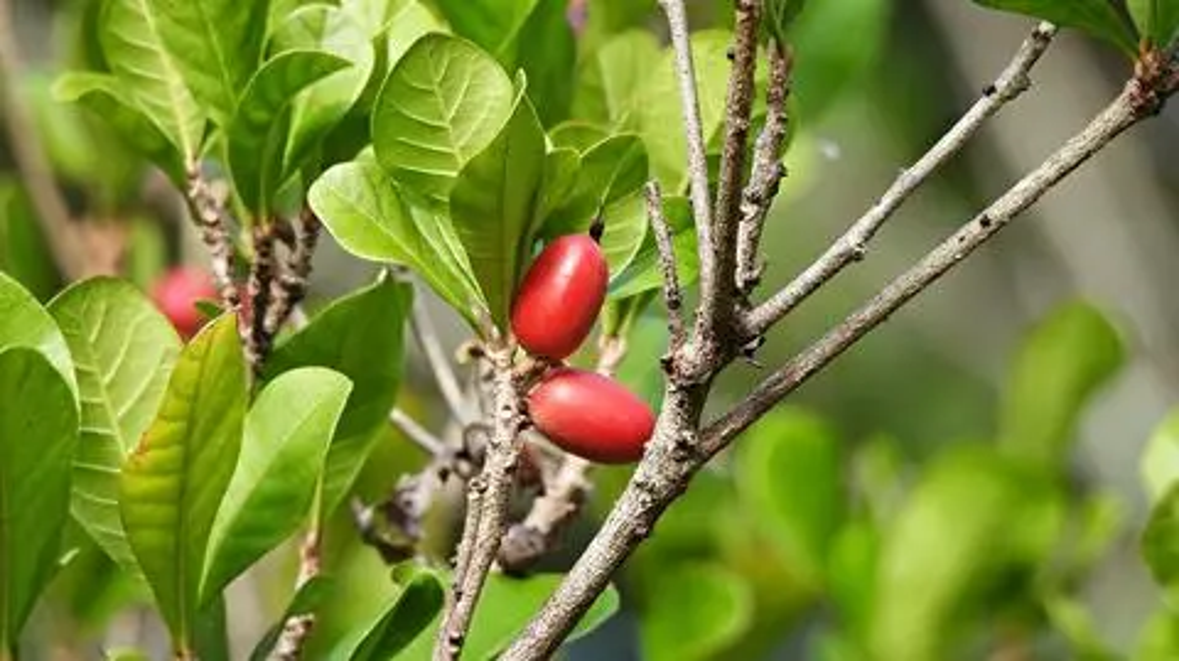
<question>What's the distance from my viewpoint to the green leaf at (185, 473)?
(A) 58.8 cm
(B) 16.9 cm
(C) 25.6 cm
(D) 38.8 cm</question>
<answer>(A)</answer>
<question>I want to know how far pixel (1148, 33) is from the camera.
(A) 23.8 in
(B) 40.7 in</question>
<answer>(A)</answer>
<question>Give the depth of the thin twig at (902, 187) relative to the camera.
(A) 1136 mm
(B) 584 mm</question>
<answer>(B)</answer>
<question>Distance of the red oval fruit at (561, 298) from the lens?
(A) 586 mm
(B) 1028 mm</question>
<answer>(A)</answer>
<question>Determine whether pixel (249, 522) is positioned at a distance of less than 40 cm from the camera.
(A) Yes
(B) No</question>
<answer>(B)</answer>
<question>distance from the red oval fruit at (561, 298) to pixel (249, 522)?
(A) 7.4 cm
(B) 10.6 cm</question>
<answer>(A)</answer>
